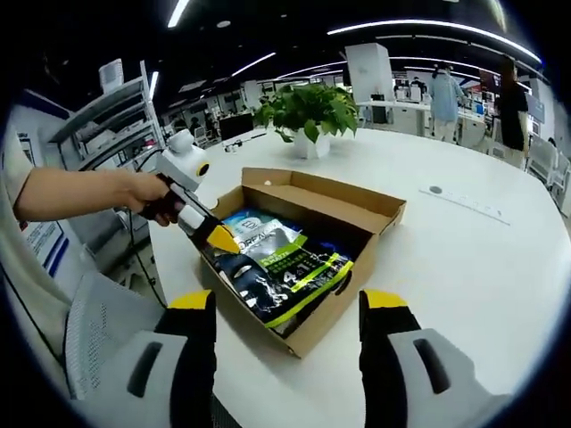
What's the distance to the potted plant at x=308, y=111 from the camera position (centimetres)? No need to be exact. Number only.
55

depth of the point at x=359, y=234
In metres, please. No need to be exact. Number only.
0.22

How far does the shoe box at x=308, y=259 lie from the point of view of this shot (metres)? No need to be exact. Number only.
0.22

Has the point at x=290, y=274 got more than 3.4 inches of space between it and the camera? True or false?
true

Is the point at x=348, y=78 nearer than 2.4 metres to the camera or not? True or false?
false

